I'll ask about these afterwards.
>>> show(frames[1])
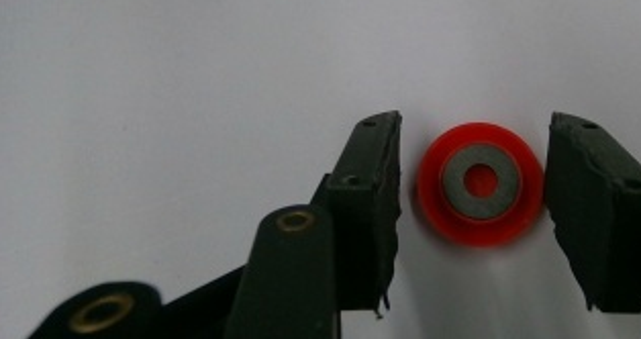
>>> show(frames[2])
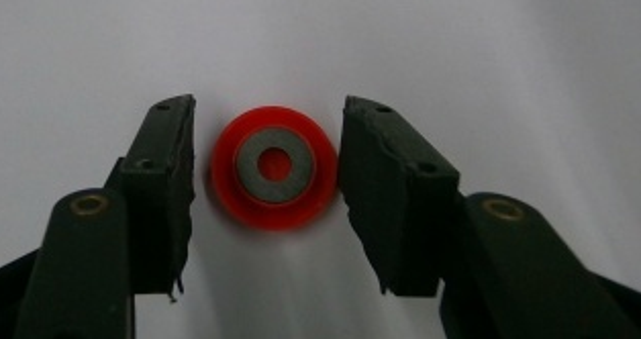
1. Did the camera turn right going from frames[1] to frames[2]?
Yes.
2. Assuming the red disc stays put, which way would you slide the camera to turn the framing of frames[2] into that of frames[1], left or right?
Left.
